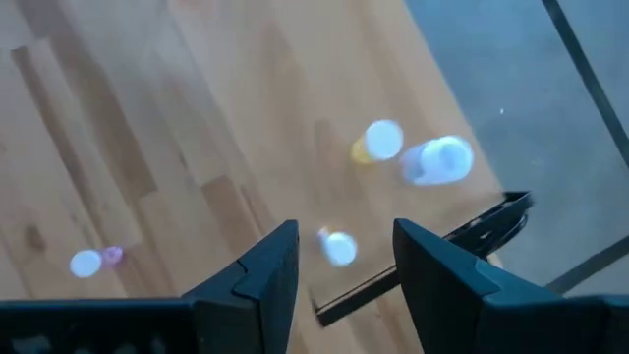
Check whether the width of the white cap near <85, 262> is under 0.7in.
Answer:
No.
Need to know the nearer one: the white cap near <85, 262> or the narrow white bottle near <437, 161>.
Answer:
The narrow white bottle.
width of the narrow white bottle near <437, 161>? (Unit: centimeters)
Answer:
About 3.3cm.
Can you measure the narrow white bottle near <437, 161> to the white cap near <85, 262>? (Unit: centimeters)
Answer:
About 35.2cm.
